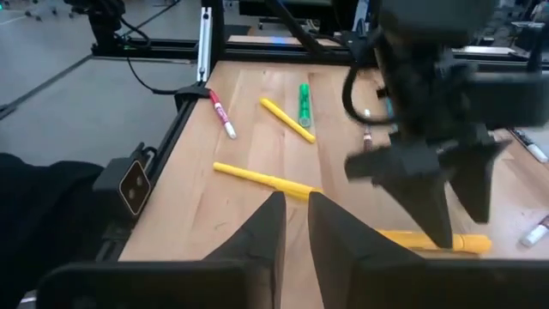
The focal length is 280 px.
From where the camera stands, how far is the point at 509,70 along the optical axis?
61.3 centimetres

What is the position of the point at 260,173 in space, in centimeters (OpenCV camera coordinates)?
(-1.4, 2.0, 33.1)

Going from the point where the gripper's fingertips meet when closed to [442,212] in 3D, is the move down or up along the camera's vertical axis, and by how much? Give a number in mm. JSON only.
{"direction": "down", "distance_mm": 24}

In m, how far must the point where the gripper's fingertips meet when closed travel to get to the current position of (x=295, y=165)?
0.25

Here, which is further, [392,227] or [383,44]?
[392,227]

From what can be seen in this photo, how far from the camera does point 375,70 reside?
1.964ft

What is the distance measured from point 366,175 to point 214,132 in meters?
0.26

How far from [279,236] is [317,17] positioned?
37.21 inches

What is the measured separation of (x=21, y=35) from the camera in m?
3.14

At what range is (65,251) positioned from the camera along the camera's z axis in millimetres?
258

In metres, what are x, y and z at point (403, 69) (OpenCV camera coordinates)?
(0.104, -0.069, 0.219)

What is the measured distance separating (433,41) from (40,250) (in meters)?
0.36

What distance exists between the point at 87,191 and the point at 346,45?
0.60 m

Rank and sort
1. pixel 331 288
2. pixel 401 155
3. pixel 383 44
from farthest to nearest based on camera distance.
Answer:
pixel 383 44
pixel 401 155
pixel 331 288

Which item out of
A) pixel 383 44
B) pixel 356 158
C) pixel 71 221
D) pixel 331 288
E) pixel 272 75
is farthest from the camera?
pixel 272 75

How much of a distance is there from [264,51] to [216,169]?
38.2 centimetres

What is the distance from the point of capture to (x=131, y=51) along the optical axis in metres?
0.62

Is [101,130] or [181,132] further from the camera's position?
[101,130]

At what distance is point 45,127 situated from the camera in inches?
71.43

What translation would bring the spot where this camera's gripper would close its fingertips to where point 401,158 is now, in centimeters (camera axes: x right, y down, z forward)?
(7.2, -1.7, 6.9)

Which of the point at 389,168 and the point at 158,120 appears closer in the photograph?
the point at 389,168

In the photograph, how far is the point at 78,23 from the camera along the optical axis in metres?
3.58

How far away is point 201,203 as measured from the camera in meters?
0.30

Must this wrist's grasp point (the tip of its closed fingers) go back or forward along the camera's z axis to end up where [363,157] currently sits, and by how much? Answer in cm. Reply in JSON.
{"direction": "forward", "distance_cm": 8.9}

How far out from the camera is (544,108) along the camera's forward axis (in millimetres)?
173

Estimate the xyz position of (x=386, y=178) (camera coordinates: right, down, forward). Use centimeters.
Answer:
(7.6, 1.4, 18.5)

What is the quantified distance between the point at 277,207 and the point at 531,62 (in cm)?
79.2
